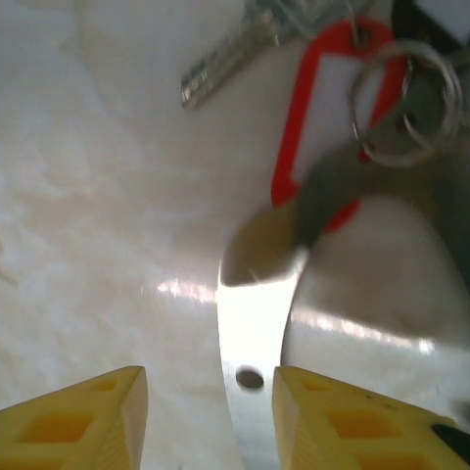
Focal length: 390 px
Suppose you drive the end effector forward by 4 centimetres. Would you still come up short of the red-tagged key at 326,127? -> no
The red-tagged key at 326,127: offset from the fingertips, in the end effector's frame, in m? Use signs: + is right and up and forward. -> +0.027, +0.057, +0.023
